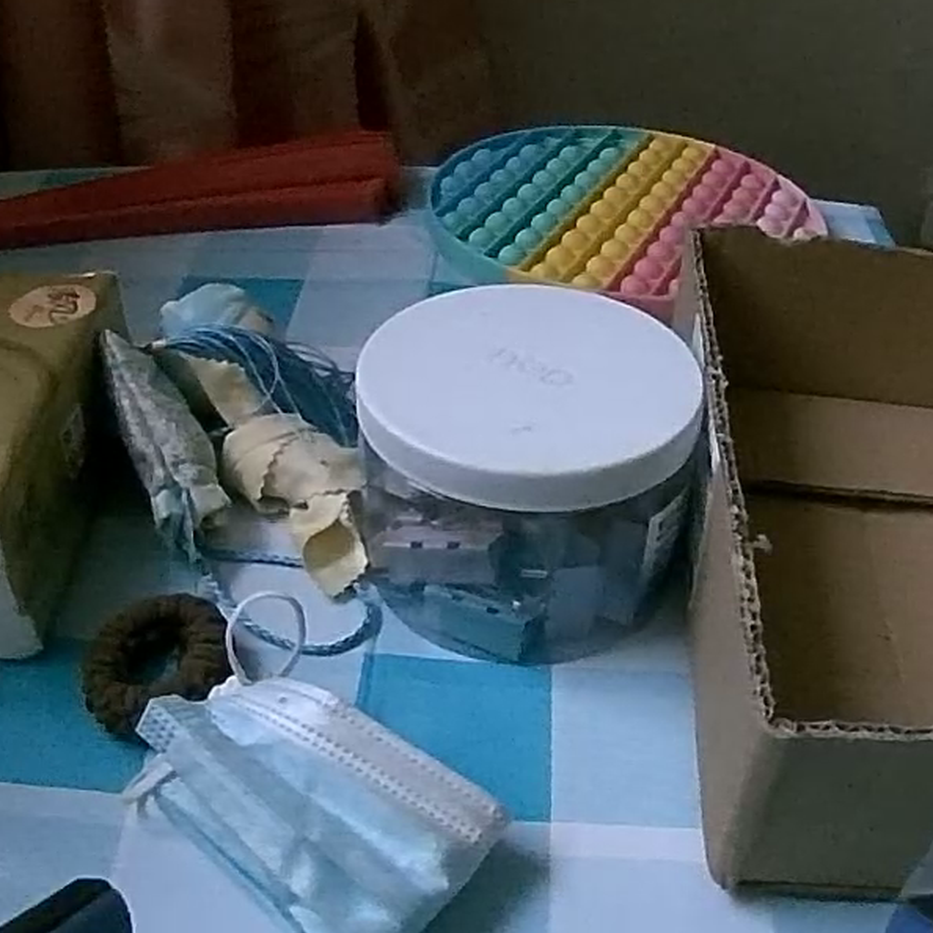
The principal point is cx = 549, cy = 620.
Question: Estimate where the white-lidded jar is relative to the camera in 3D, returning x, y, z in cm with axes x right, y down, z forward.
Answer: (0.3, -5.2, 30.0)

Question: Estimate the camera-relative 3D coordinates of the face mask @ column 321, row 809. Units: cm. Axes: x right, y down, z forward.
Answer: (-4.5, 4.0, 25.9)

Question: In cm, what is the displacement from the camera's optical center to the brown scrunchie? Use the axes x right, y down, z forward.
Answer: (-9.8, -0.2, 32.1)

